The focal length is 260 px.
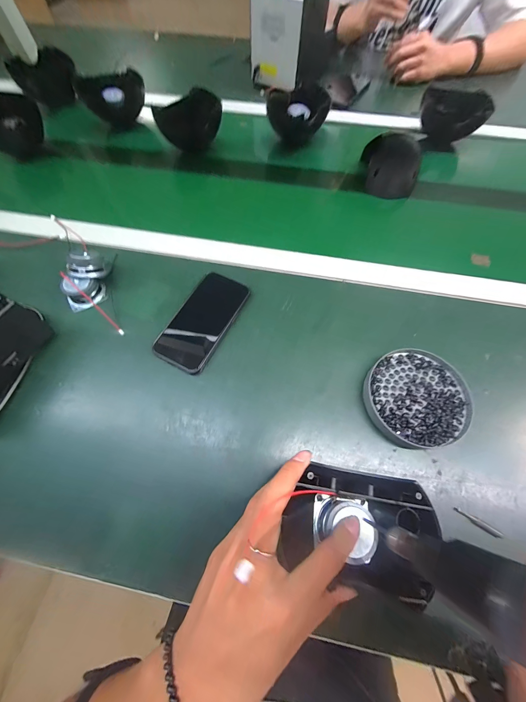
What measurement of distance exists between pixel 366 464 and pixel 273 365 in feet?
0.50

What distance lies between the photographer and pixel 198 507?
26.7 cm

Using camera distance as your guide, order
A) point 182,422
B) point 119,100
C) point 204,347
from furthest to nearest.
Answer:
1. point 119,100
2. point 204,347
3. point 182,422

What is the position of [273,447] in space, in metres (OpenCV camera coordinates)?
(0.011, 0.108, 0.297)

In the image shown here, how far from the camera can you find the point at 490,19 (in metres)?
0.69

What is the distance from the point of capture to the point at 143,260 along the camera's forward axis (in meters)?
0.39

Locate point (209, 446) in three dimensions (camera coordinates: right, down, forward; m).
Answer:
(-0.060, 0.108, 0.298)

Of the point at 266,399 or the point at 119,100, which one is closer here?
the point at 266,399

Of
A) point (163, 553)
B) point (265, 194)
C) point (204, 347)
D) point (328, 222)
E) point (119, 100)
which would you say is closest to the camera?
point (163, 553)

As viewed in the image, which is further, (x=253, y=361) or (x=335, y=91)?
(x=335, y=91)

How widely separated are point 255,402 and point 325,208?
2.418 ft

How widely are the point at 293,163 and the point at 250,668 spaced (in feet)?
2.65

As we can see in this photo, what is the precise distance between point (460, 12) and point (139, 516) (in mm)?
1359

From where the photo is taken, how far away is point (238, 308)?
1.190 ft

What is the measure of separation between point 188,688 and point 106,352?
0.32 metres

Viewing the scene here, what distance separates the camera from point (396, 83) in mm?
676

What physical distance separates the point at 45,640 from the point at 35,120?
134.1cm

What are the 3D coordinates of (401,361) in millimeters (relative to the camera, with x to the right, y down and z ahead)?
(172, 12, 330)

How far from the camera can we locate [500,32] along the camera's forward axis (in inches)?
24.88

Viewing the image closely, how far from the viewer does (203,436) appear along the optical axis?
0.995 ft

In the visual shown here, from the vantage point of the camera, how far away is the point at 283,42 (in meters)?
0.57

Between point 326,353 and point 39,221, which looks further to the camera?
point 39,221

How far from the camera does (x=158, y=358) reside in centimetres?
33.9
